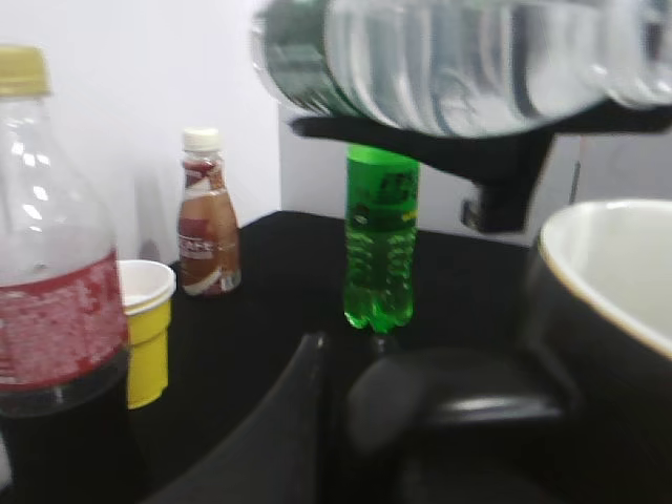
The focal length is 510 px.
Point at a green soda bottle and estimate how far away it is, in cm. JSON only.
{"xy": [381, 215], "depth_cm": 41.3}
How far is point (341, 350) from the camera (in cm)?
42.3
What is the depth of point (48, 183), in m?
0.200
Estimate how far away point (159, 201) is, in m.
0.561
